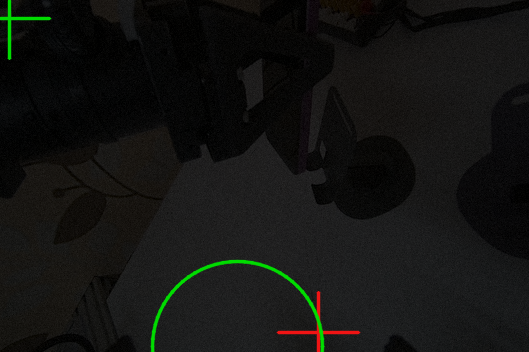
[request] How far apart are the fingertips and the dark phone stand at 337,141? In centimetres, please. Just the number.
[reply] 16.3
